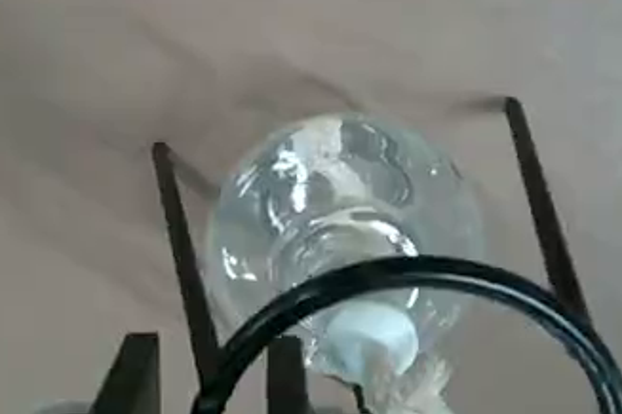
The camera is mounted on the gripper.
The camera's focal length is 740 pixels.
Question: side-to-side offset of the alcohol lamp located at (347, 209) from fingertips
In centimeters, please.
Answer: right by 3.5 centimeters

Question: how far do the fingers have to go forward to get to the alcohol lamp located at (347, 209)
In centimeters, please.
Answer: 7.1 centimeters

